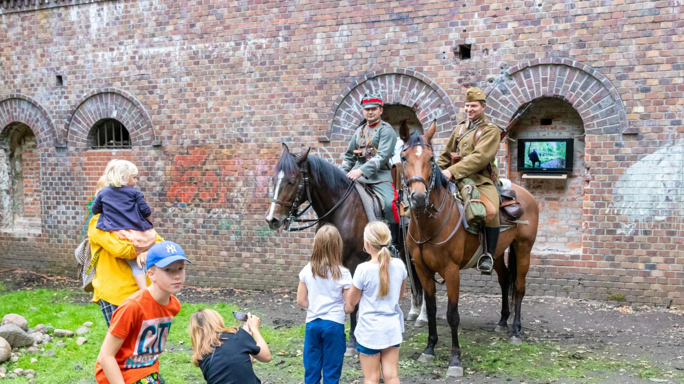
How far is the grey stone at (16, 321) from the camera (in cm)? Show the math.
Edge pixels: (2, 317), (28, 323)
Real size ≈ 30.1 cm
Size in pixels = √((28 − 2)² + (323 − 317)²) = 27 px
Focal length ≈ 540 px
Distance from the camera = focal length × real size ÷ size in pixels = 540 × 30.1 ÷ 27 = 602.0 cm
